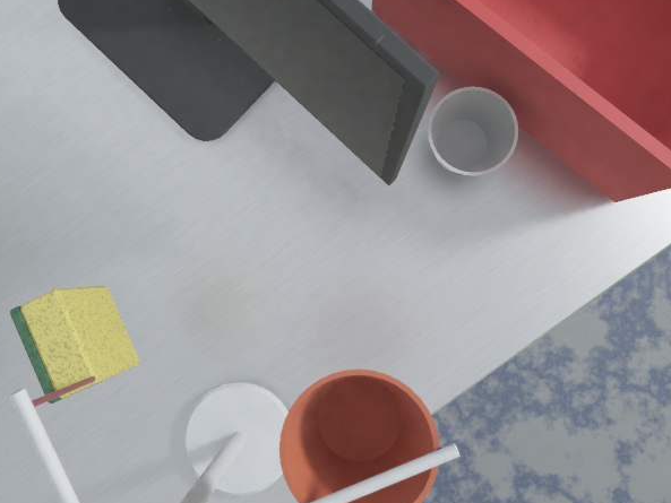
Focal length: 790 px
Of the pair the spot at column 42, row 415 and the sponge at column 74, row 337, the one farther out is the spot at column 42, row 415.
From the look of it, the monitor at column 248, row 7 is seventeen inches from the camera.
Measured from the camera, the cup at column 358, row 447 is nineteen inches away.
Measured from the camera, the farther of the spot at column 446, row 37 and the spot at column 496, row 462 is the spot at column 496, row 462.
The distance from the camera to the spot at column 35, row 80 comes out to thirty inches.
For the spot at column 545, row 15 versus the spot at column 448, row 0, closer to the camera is the spot at column 448, row 0.
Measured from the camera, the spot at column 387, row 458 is nineteen inches away.
